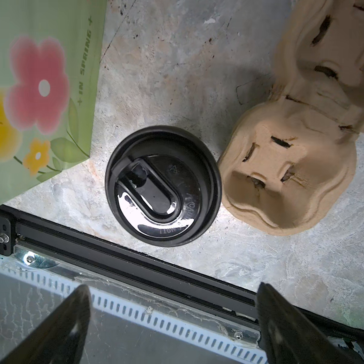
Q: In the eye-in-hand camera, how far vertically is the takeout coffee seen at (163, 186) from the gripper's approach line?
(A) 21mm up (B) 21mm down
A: (A) 21mm up
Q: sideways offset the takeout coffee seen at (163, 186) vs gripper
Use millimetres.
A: 5mm left
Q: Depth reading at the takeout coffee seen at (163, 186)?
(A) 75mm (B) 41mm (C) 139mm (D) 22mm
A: (C) 139mm
